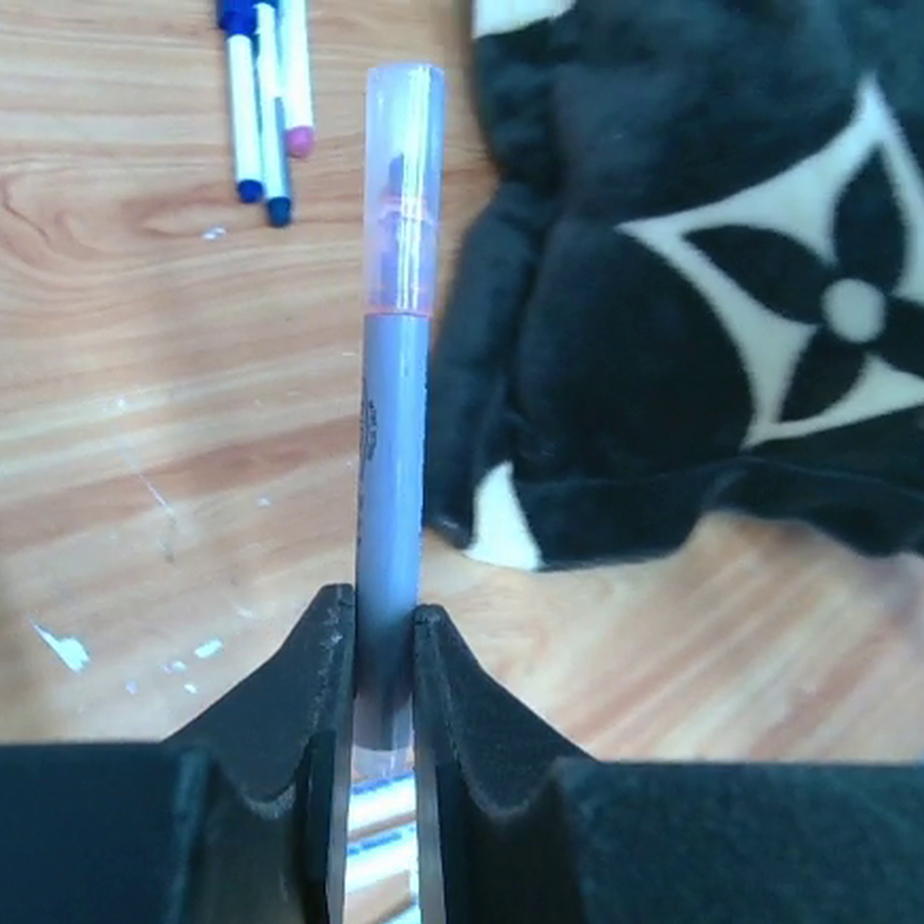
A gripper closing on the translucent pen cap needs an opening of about 12 millimetres.
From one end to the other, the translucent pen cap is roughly 37 millimetres.
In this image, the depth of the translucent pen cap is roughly 129 millimetres.
